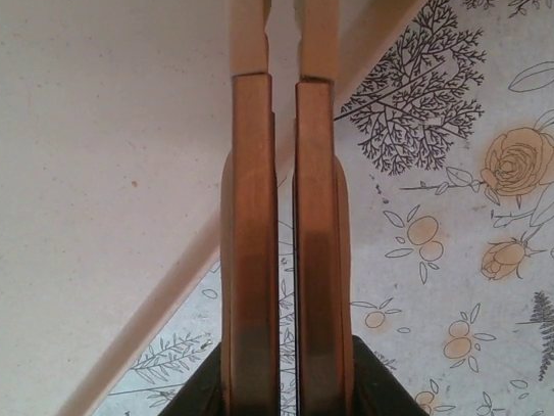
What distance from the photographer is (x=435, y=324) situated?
6.59 inches

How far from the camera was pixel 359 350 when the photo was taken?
0.292 feet

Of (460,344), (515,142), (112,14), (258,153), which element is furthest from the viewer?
(460,344)

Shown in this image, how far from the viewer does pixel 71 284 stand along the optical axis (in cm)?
14.5

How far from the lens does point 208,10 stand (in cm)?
12.4

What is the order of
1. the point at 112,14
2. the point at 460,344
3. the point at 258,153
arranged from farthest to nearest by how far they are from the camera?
the point at 460,344 → the point at 112,14 → the point at 258,153

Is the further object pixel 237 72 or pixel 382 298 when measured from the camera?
pixel 382 298

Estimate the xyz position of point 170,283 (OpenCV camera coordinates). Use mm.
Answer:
(-40, 28, 149)

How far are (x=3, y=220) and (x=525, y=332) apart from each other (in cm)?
21.5

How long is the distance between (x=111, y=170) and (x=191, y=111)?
1.32 inches

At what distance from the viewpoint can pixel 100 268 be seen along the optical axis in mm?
144

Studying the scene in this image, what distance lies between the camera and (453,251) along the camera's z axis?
0.16m

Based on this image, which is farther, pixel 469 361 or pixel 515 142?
pixel 469 361

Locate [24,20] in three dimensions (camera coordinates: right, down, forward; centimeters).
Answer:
(-7.5, -5.5, 11.9)

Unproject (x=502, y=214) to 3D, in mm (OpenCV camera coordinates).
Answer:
(89, 2, 154)

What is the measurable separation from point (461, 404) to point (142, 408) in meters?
0.15

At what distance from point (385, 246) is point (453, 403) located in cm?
9.1

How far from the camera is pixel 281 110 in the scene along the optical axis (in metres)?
0.14

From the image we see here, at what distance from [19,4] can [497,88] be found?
0.15m

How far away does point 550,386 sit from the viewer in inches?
7.24

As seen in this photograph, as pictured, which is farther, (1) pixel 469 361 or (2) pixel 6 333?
(1) pixel 469 361

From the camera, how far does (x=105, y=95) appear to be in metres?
0.13

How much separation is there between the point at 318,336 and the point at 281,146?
0.261 feet
